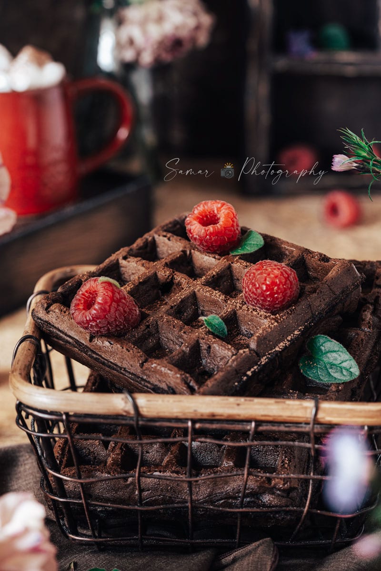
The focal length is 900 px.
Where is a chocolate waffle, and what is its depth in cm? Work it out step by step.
Pixel: (190, 298)
Opposite edges: (44, 332), (357, 298)
Size in the image = √((357 - 44)² + (332 - 298)²) = 315 px
Actual size ≈ 11.8 cm
Depth = focal length · actual size / size in the image = 900 · 11.8 / 315 = 33.7 cm
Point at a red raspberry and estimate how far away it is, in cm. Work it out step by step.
Pixel: (104, 308)
Opposite edges: (74, 296), (139, 320)
Size in the image = √((139 - 74)² + (320 - 296)²) = 69 px
Actual size ≈ 2.5 cm
Depth = focal length · actual size / size in the image = 900 · 2.5 / 69 = 32.6 cm
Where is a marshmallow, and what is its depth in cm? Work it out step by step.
Pixel: (32, 56)
Opposite edges: (16, 55), (52, 58)
Size in the image = √((52 - 16)² + (58 - 55)²) = 36 px
Actual size ≈ 2.0 cm
Depth = focal length · actual size / size in the image = 900 · 2.0 / 36 = 50.0 cm
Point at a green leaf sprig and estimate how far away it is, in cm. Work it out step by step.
Pixel: (328, 361)
Opposite edges: (304, 355), (358, 374)
Size in the image = √((358 - 304)² + (374 - 355)²) = 57 px
Actual size ≈ 2.1 cm
Depth = focal length · actual size / size in the image = 900 · 2.1 / 57 = 33.2 cm
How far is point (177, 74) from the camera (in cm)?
76.5
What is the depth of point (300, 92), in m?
0.740
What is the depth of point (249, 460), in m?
0.324
